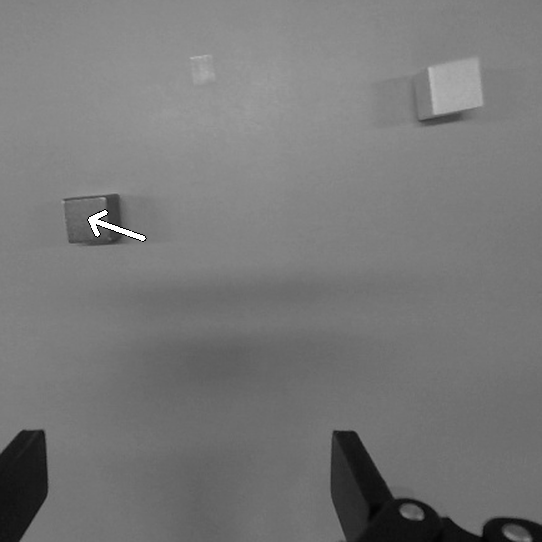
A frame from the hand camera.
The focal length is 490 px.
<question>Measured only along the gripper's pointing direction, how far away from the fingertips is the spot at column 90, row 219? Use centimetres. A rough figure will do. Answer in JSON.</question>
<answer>{"answer_cm": 37}</answer>
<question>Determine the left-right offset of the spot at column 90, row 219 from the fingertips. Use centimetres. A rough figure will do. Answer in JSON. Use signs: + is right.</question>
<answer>{"right_cm": -13}</answer>
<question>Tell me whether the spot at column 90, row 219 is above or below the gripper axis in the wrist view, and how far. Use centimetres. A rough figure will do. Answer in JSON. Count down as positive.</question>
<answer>{"down_cm": -7}</answer>
